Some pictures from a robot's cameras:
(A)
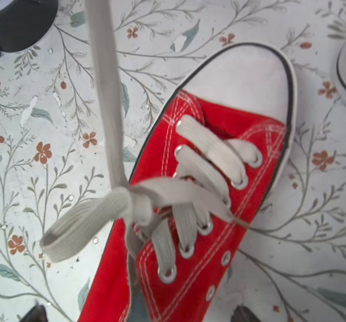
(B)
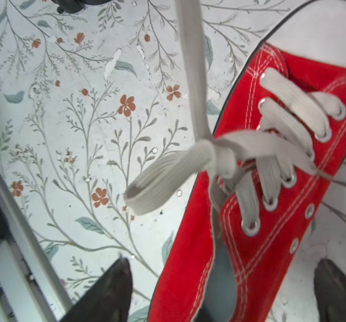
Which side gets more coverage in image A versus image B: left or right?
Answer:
Right
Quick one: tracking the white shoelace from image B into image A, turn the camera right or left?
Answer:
Left
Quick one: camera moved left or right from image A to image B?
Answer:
Left
